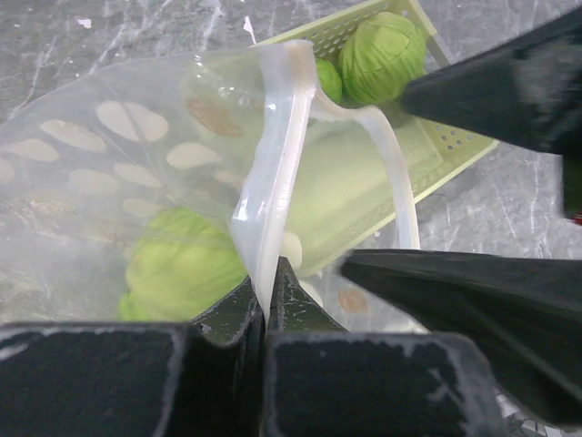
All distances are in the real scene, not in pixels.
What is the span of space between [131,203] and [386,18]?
0.325 m

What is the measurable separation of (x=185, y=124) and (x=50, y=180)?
0.141 metres

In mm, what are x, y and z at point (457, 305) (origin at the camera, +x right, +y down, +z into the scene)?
(48, 24, 102)

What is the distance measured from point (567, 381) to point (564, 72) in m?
0.112

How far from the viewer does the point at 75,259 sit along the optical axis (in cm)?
33.4

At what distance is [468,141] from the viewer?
425 millimetres

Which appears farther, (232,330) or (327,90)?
(327,90)

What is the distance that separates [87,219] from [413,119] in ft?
1.324

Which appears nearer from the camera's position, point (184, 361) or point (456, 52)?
point (184, 361)

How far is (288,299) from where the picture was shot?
10.2cm

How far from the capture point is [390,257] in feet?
0.357

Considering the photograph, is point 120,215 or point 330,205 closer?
point 120,215

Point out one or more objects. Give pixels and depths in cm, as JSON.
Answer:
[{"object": "zip-top bag", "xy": [109, 155], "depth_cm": 35.3}]

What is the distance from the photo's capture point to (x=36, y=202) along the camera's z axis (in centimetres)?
33.6

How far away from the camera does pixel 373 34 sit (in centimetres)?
37.1

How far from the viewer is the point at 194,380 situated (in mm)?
47

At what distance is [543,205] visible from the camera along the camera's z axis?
0.507 m

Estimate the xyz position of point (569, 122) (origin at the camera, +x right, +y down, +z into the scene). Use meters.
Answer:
(0.117, -0.041, 0.148)
